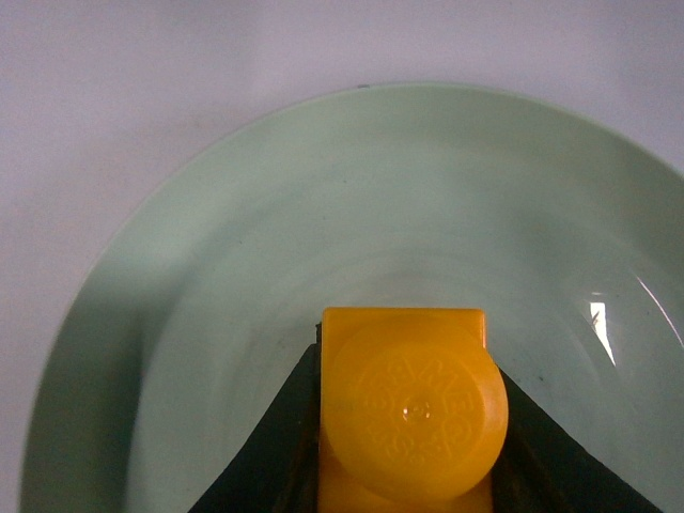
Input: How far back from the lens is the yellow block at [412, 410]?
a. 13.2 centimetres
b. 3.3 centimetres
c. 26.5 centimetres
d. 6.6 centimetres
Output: d
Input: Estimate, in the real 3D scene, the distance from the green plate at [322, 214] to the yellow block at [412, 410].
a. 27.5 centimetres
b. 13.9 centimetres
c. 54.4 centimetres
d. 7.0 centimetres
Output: d
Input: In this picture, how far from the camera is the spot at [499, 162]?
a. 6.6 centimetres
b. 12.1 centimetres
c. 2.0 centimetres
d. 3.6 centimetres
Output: b
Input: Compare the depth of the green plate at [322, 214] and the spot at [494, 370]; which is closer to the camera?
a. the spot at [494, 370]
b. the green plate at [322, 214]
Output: a
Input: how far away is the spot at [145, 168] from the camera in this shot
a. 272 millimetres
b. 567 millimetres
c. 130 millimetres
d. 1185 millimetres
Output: c
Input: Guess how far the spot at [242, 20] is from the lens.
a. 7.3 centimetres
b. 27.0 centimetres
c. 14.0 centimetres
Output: c
